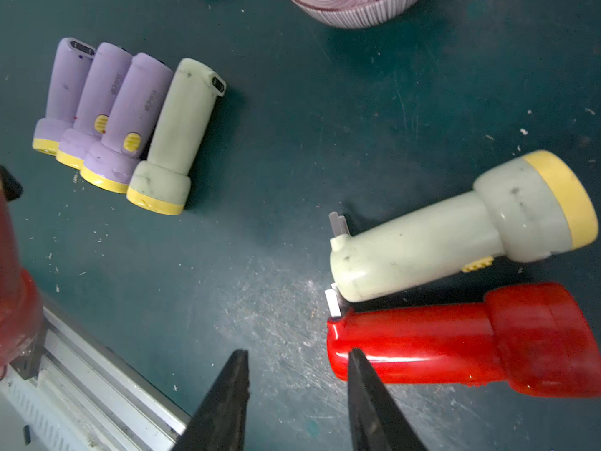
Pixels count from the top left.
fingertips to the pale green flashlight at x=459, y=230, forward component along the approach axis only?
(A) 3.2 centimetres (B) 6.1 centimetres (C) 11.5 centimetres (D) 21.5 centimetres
B
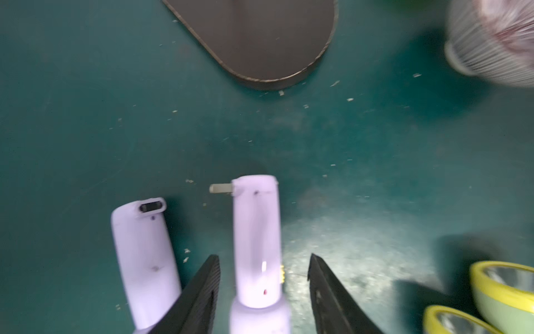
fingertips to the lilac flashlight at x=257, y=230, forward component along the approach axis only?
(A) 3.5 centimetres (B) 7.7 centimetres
A
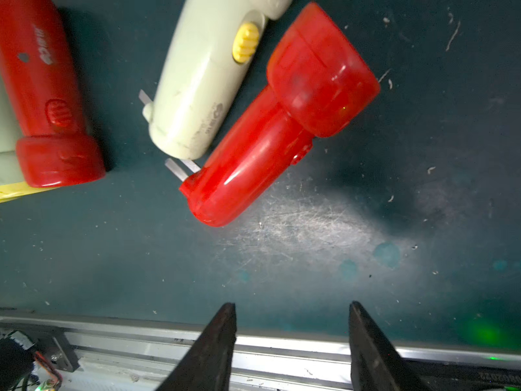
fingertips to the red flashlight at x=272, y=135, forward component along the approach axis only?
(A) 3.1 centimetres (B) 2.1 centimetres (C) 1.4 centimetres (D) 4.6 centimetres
D
